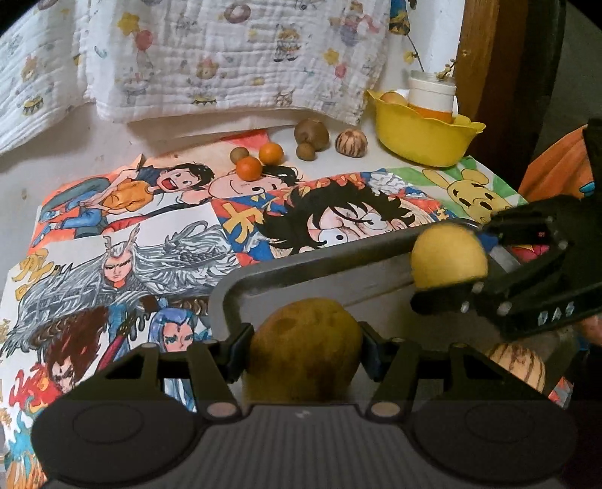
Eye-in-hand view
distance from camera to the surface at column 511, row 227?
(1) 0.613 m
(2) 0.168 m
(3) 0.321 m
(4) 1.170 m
2
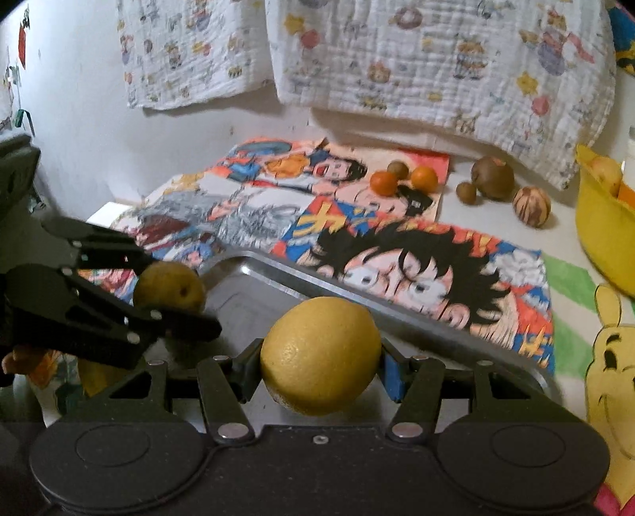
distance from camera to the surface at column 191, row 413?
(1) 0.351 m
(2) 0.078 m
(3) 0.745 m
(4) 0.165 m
4
